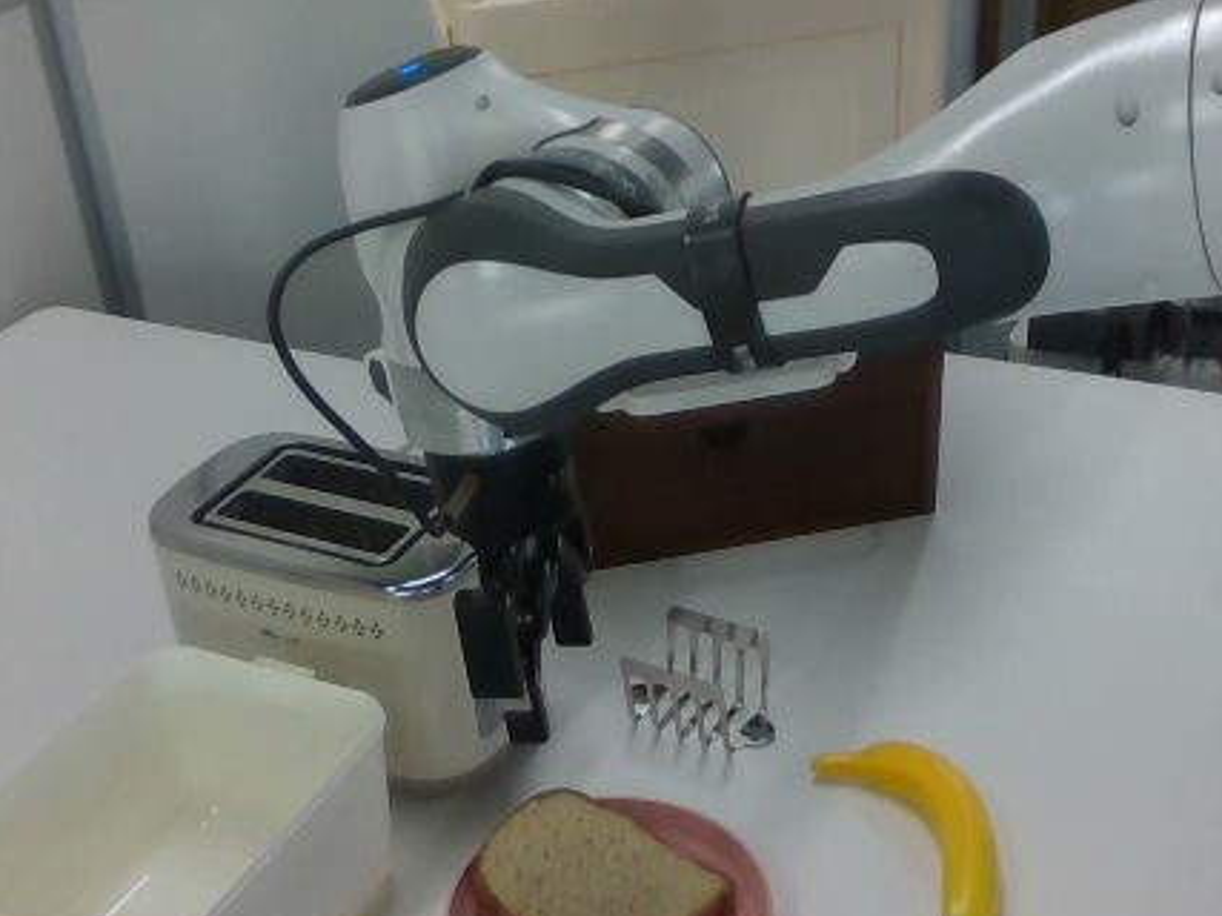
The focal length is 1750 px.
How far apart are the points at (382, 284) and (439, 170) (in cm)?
6.6
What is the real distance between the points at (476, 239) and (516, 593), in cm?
24.7
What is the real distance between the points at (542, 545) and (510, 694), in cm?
8.5
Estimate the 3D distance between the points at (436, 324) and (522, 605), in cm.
23.4
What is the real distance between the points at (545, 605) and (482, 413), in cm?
20.1
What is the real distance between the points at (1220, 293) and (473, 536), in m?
0.38
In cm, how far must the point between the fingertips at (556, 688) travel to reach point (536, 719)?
5.3
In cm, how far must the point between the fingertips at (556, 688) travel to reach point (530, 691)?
6.1
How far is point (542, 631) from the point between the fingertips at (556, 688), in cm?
7.6
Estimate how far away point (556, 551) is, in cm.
91.4
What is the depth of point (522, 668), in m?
0.88
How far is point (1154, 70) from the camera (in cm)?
60.2
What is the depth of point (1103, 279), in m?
0.63
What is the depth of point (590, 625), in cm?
97.9
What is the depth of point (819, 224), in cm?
62.5
